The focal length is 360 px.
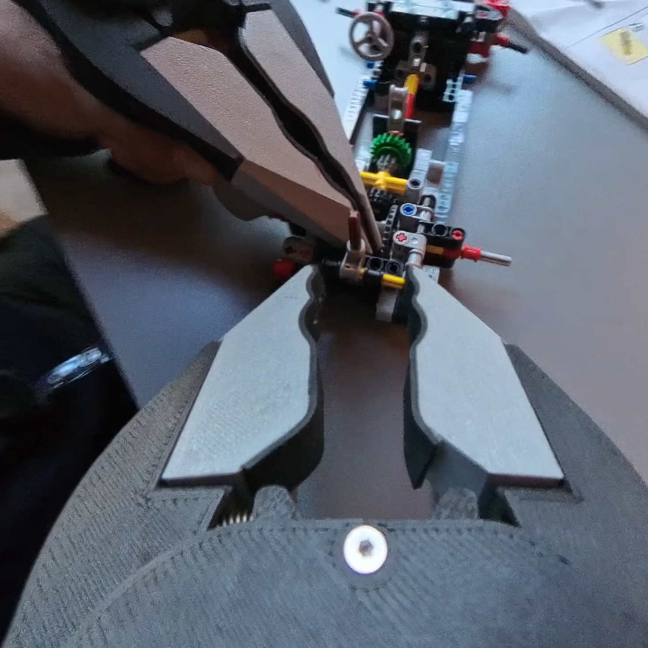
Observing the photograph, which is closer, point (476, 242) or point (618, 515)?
point (618, 515)

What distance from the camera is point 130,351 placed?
0.18 metres

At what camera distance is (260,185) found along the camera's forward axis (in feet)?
0.42

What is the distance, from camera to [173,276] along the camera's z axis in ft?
0.64

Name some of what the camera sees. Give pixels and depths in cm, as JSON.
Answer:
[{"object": "long brick-built chassis", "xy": [413, 137], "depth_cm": 18.3}, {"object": "grey desk", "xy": [606, 293], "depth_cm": 16.2}, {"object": "upright brown pin", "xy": [354, 231], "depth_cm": 14.2}, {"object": "grey steering wheel", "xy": [371, 35], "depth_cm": 19.1}]

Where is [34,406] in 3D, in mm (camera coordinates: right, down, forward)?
(-124, 35, 175)

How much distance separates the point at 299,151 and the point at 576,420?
0.397 feet

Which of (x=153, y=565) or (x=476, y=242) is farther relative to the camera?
(x=476, y=242)

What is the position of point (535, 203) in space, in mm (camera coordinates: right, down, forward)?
(120, -68, 184)

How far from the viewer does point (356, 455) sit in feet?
0.50

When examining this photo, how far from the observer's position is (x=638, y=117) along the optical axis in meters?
0.19

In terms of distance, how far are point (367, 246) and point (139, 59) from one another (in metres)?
0.10

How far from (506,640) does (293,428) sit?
0.04m

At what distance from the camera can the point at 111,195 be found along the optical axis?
0.716 ft

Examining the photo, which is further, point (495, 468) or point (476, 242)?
point (476, 242)

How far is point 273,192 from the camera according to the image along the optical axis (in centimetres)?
12.9

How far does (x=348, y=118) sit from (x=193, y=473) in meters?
0.21

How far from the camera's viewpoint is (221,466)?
6.9cm
